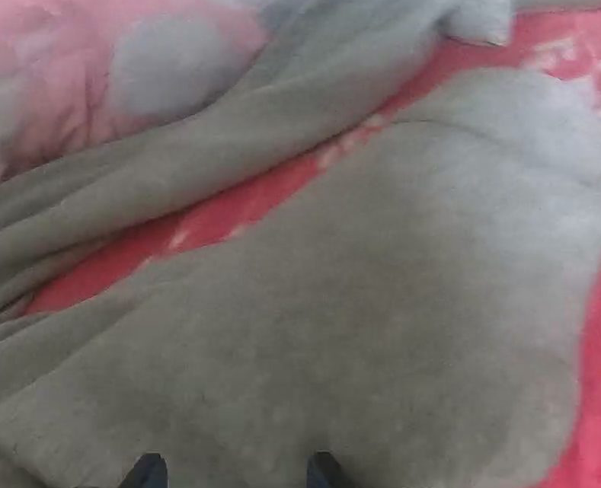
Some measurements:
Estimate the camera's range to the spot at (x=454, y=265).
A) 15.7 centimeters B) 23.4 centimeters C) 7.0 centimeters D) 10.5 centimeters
A
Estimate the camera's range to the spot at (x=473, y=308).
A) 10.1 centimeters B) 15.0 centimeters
B
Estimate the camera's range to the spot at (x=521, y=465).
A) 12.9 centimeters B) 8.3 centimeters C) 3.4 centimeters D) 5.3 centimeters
A
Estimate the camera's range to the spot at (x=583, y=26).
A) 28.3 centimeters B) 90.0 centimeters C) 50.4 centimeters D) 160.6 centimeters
A
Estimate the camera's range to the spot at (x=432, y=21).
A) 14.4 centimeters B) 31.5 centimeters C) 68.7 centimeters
B
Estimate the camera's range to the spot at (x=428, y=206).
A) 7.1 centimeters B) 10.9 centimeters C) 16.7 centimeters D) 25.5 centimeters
C
